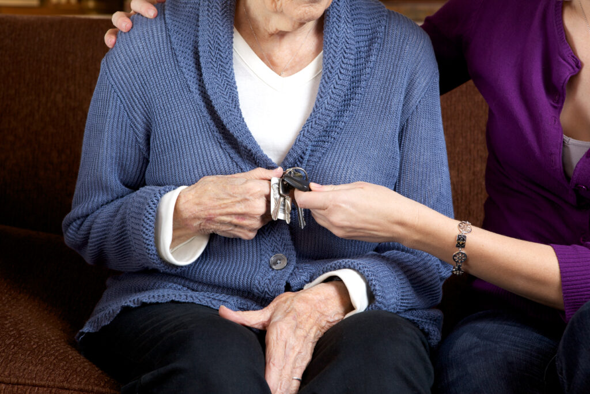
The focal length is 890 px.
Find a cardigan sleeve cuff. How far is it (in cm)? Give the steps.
Pixel: (166, 234)
Edges: (162, 196), (186, 265)
Span in pixels = √((186 - 162)² + (265 - 196)²) = 73 px
True span ≈ 9.0 cm
Depth = focal length × true span / span in pixels = 890 × 9.0 / 73 = 109.7 cm
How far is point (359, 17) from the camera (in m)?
1.205
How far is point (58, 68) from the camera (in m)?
1.491
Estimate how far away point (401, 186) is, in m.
1.188
